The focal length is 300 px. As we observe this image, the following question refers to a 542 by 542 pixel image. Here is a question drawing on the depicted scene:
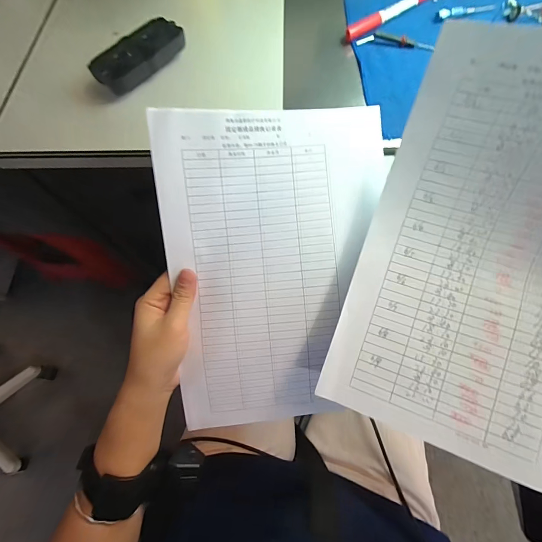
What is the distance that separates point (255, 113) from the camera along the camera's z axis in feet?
0.888

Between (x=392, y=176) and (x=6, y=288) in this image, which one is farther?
(x=6, y=288)

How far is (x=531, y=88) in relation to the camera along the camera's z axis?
0.197m

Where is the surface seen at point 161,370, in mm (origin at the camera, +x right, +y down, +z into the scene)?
(-94, 85, 256)

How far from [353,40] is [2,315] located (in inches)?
58.53

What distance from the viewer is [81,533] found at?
0.801 ft

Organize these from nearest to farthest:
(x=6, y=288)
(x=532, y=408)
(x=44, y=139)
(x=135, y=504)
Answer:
(x=532, y=408)
(x=135, y=504)
(x=44, y=139)
(x=6, y=288)

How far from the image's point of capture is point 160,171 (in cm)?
25.6

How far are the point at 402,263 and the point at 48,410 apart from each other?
1294mm

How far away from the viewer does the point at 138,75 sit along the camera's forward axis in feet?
1.102

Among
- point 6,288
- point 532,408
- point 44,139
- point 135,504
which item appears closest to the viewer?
point 532,408

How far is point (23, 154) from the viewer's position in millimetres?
378

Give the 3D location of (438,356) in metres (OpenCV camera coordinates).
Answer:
(0.131, 0.067, 0.234)

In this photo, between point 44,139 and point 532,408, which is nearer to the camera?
point 532,408

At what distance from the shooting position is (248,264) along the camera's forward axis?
28.3 centimetres

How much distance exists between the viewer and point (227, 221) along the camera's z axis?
282mm

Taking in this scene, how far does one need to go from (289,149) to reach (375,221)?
105mm

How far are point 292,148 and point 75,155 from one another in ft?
1.172

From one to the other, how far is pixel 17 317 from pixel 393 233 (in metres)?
1.529

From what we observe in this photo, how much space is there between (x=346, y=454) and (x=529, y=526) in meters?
0.198

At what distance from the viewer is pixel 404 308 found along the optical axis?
24.4cm

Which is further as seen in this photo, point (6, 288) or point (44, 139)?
point (6, 288)

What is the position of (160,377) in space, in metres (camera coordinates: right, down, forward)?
(-0.096, 0.092, 0.258)
